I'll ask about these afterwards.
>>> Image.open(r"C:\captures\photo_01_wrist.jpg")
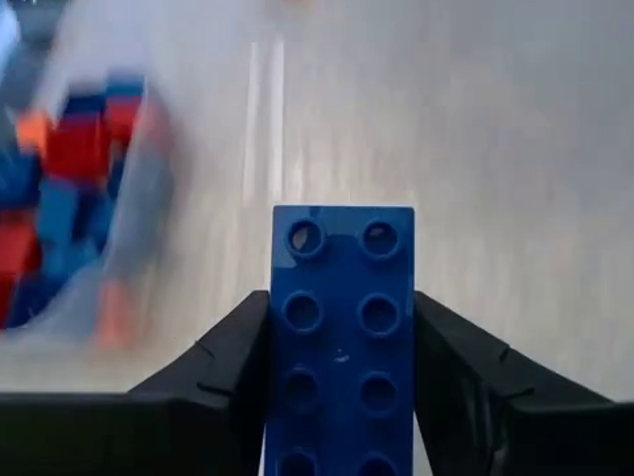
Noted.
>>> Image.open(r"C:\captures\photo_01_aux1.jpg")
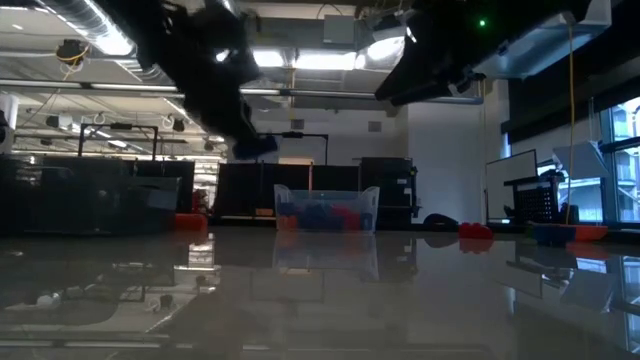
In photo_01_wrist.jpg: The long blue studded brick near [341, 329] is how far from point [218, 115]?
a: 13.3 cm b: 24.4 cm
b
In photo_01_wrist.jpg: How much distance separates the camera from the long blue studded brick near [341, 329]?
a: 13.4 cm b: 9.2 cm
b
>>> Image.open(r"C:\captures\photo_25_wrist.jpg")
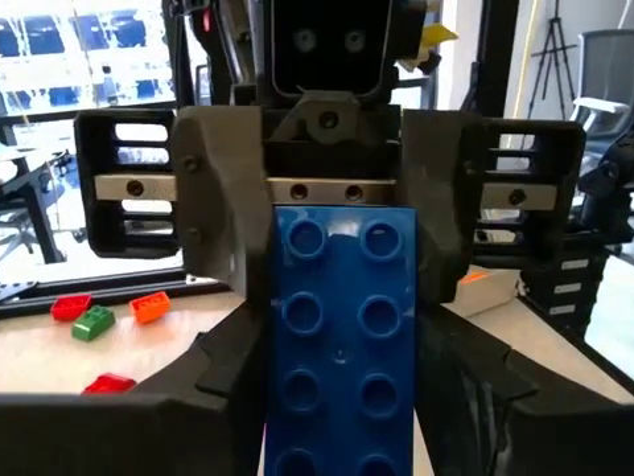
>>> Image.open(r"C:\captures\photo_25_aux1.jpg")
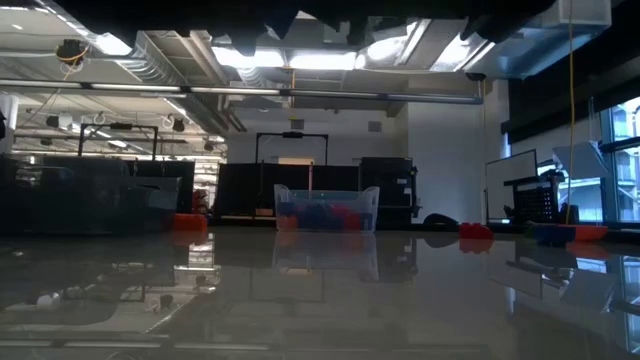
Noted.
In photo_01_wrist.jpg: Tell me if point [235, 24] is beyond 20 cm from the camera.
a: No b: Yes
b
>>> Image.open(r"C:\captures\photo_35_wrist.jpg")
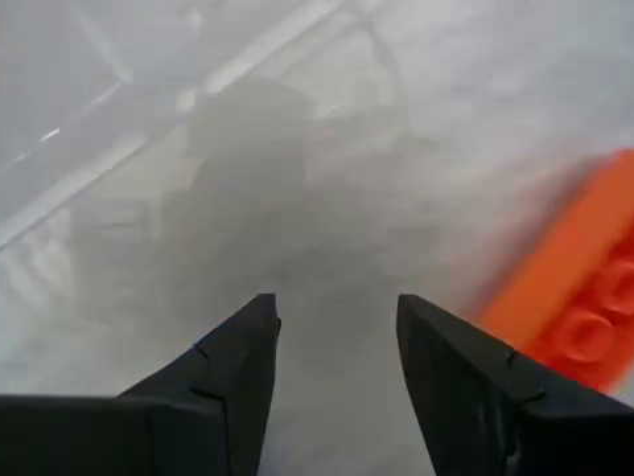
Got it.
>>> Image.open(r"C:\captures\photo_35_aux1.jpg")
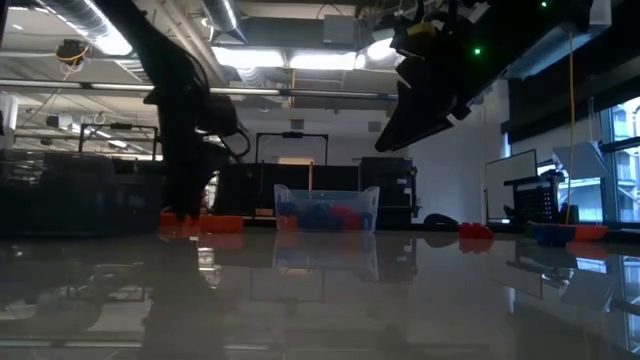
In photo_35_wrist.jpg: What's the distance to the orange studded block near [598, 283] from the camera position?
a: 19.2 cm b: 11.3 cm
b
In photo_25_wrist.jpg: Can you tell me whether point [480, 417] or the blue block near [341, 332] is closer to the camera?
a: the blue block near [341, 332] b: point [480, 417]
b
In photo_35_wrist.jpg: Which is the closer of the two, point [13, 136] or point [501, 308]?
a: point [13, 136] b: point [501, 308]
a
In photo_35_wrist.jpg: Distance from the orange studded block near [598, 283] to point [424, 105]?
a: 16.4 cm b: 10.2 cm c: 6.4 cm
c
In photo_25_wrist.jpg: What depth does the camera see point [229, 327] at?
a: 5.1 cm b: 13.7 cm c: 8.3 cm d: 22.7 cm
c
